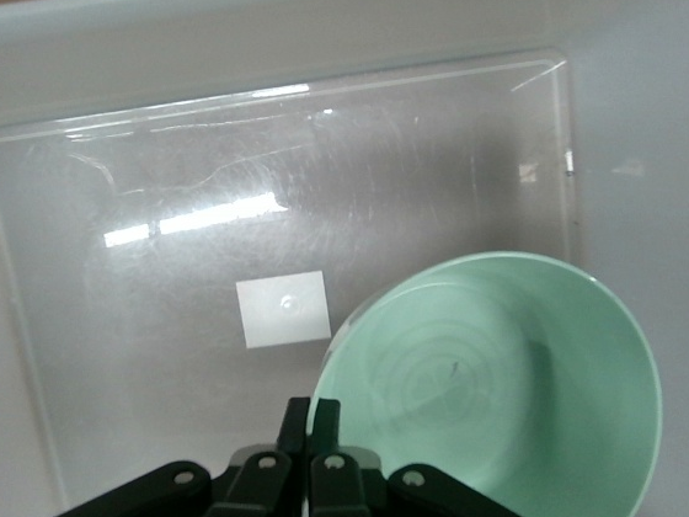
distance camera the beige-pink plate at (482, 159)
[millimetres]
No beige-pink plate in this image.

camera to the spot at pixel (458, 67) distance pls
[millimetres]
Approx. 230 mm.

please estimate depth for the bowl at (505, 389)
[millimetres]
Approx. 197 mm.

